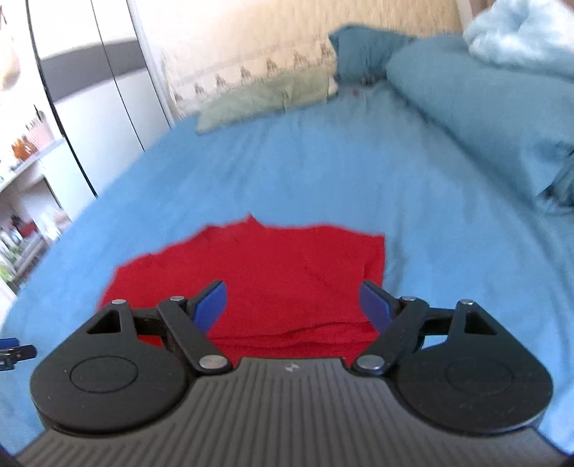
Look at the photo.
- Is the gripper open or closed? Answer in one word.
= Open
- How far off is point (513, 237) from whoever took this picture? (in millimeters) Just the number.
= 261
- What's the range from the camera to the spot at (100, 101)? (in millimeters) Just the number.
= 1039
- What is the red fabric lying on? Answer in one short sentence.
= The red fabric is lying on the blue sheet of the bed.
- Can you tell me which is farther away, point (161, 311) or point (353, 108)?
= point (353, 108)
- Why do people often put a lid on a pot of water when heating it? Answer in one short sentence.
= A lid keeps heat in so the water boils sooner.
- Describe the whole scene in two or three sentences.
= A black gripper with two wide fingers is held over a bed in a bright room. The bed has a blue sheet, with bunched bluish bedding to the right and a pale pillow-like item at the far end. A piece of red fabric is laid out in the middle, and pale furniture stands on the left.
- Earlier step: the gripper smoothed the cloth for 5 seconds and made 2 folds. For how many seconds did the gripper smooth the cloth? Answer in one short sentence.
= The gripper smoothed the cloth for 5 seconds.
